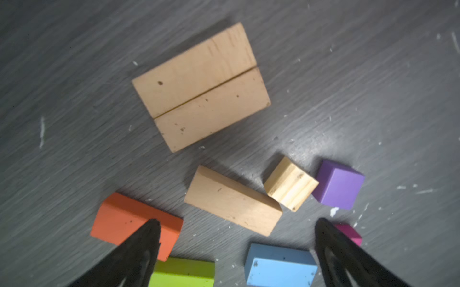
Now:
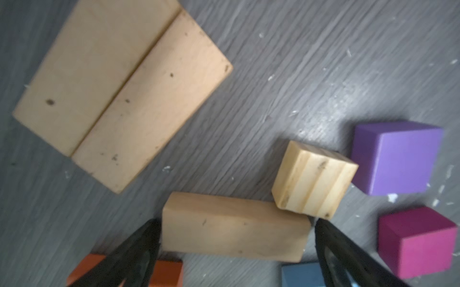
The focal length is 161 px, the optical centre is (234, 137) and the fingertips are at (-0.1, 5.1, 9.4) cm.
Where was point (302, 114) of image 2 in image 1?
[296, 143]
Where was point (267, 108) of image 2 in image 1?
[277, 132]
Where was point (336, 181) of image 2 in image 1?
[304, 188]
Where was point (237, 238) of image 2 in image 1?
[236, 207]
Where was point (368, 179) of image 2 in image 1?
[322, 193]
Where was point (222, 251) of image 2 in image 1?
[222, 214]
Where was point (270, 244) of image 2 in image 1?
[254, 218]
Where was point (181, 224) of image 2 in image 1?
[203, 186]
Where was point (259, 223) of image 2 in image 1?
[253, 201]
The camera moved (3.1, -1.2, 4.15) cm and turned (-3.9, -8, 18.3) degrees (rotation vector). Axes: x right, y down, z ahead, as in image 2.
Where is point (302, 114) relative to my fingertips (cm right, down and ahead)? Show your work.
Same point in image 1: (296, 143)
Lens distortion: small
With the camera's turn undone = (296, 143) rotated by (3.9, 8, -18.3) degrees = (320, 107)
Parallax in x = 320 - 302 = 18 px
Pixels from centre = 320 - 234 = 86 px
Depth = (focal length * move right - pixels from centre * move ahead) / parallax = (161 * 3.1 - 86 * 4.15) / 18 = (499.1 - 356.9) / 18 = 142.2 / 18 = 7.9 cm
Right of the camera = (x - centre x) * depth / focal length = (302 - 234) * 7.9 / 161 = 3.3 cm
Down from the camera = (y - centre y) * depth / focal length = (114 - 137) * 7.9 / 161 = -1.1 cm
From the fingertips = (right, down, depth) - fingertips = (3.3, -1.1, 7.9) - (-0.1, 5.1, 9.4) = (3.4, -6.2, -1.5) cm
Between the fingers? no
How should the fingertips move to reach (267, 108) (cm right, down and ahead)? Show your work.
Same point in image 1: (277, 132)
Lens distortion: small
With the camera's turn undone = (277, 132) rotated by (3.9, 8, -18.3) degrees = (296, 103)
Parallax in x = 296 - 267 = 29 px
Pixels from centre = 296 - 234 = 62 px
Depth = (focal length * move right - pixels from centre * move ahead) / parallax = (161 * 3.1 - 62 * 4.15) / 29 = (499.1 - 257.3) / 29 = 241.8 / 29 = 8.3 cm
Right of the camera = (x - centre x) * depth / focal length = (267 - 234) * 8.3 / 161 = 1.7 cm
Down from the camera = (y - centre y) * depth / focal length = (108 - 137) * 8.3 / 161 = -1.5 cm
From the fingertips = (right, down, depth) - fingertips = (1.7, -1.5, 8.3) - (-0.1, 5.1, 9.4) = (1.8, -6.6, -1.1) cm
Between the fingers? no
